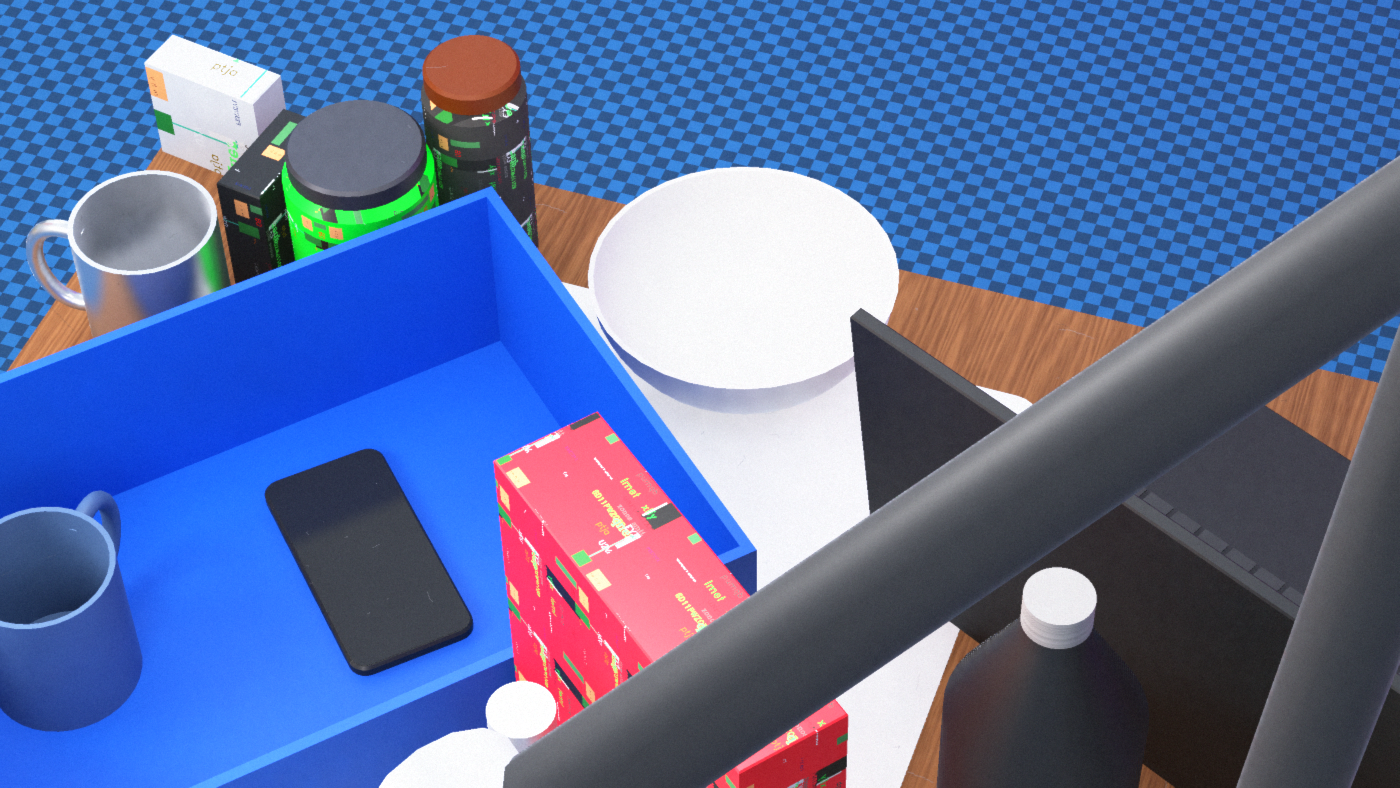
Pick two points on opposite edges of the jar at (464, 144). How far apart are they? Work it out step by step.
Actual size ≈ 5.8 cm
Edge pixels: (429, 147), (529, 139)
Apparent size = √((529 - 429)² + (147 - 139)²) = 100 px
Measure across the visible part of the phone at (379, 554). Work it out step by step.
Actual size ≈ 7.1 cm
Edge pixels: (310, 590), (425, 532)
Apparent size = √((425 - 310)² + (590 - 532)²) = 129 px
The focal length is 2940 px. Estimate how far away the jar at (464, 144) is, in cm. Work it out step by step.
Depth = focal length × actual size / apparent size = 2940 × 5.8 / 100 = 170.5 cm
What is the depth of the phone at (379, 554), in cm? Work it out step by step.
Depth = focal length × actual size / apparent size = 2940 × 7.1 / 129 = 161.8 cm
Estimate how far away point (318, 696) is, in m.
1.550
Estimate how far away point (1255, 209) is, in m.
2.658
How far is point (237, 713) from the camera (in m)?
1.544
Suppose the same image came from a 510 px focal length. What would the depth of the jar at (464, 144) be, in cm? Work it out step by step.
Depth = focal length × actual size / apparent size = 510 × 5.8 / 100 = 29.6 cm
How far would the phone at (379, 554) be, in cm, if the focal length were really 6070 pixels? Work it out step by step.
Depth = focal length × actual size / apparent size = 6070 × 7.1 / 129 = 334.1 cm
